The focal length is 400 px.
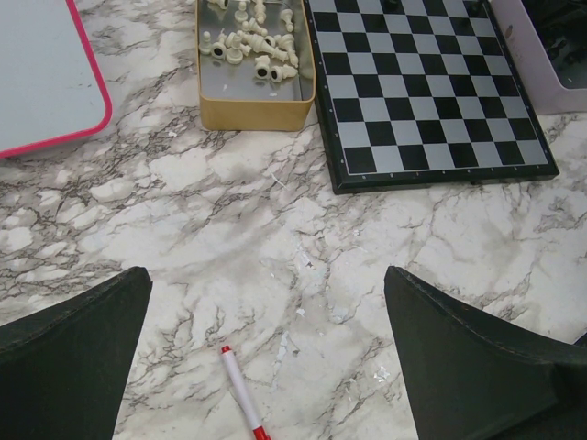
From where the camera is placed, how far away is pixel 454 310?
9.9 centimetres

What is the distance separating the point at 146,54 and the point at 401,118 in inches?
11.64

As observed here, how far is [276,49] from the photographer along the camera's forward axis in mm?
459

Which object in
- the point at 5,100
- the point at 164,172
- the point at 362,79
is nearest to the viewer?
the point at 5,100

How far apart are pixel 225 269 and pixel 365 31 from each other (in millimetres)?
341

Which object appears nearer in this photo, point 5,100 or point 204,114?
point 5,100

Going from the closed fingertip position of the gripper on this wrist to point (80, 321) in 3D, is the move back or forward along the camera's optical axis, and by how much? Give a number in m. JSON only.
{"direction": "back", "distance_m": 0.053}

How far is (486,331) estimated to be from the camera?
0.09m

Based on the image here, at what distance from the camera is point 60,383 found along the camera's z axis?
0.09 m

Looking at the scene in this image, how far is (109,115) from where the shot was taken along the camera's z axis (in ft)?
1.19

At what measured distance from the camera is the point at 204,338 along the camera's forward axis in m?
0.35

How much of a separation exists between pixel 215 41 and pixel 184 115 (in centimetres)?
10.5

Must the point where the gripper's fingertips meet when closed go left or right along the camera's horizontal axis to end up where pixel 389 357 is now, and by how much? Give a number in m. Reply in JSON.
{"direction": "right", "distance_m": 0.101}

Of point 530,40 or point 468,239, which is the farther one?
point 530,40

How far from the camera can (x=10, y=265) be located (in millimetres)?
336

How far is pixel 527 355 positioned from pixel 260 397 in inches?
12.15

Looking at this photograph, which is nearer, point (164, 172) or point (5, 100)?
point (5, 100)

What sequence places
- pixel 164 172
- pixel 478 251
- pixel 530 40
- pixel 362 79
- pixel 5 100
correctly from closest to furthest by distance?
1. pixel 5 100
2. pixel 164 172
3. pixel 478 251
4. pixel 362 79
5. pixel 530 40

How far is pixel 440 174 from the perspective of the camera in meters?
0.44

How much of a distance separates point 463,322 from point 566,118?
573mm

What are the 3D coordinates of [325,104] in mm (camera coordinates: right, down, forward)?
(35, -129, 443)

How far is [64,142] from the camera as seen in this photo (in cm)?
38.5

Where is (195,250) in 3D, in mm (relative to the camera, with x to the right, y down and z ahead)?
(-93, 29, 373)

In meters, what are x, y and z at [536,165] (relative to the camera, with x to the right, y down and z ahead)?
(0.287, -0.065, 0.473)

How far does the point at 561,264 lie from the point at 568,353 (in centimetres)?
45.8

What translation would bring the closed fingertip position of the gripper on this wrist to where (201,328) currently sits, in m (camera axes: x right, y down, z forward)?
(-0.072, 0.076, 0.201)

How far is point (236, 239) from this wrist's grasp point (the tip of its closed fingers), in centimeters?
24.1
